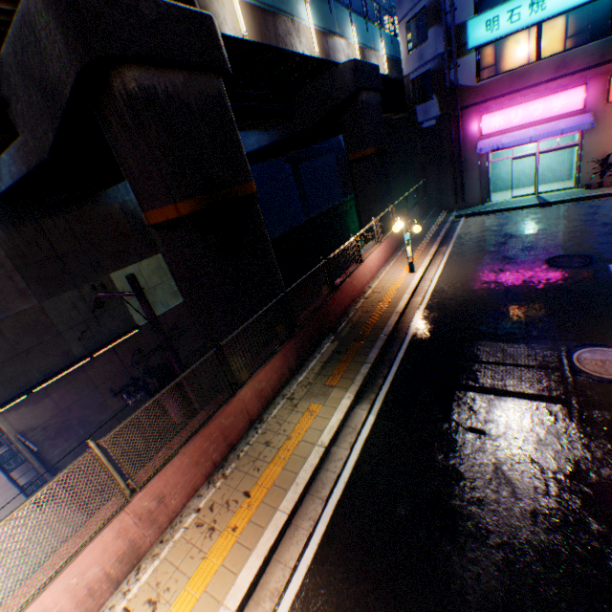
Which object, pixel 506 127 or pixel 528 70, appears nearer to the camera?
pixel 528 70

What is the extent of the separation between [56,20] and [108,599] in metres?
9.91

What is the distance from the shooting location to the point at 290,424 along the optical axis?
6961mm

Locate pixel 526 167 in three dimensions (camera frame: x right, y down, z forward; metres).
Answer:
(14.70, -9.21, 20.41)

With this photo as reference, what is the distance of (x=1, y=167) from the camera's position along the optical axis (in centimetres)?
957

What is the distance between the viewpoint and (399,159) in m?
45.8

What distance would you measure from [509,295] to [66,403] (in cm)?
1802

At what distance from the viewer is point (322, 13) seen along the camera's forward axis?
46.6 feet

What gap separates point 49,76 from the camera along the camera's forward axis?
254 inches

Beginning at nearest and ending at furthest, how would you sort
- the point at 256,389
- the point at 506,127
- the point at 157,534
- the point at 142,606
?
the point at 142,606 → the point at 157,534 → the point at 256,389 → the point at 506,127

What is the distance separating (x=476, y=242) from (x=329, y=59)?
37.2ft

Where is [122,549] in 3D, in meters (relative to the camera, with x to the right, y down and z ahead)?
(-2.88, 3.82, 4.81)

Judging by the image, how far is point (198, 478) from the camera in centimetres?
596

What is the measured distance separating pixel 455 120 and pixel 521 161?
5887 millimetres

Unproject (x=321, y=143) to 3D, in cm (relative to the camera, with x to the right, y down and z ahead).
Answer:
(273, -2801, 5288)

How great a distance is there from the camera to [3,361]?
11.8 m

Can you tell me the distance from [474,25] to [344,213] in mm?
24703

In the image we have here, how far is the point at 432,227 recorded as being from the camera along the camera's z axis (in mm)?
18250

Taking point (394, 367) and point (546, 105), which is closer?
point (394, 367)

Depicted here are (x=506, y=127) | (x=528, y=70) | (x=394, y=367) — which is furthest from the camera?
(x=506, y=127)

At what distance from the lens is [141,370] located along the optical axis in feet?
53.0

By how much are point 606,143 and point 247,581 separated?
77.9 feet

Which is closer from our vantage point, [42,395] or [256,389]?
[256,389]
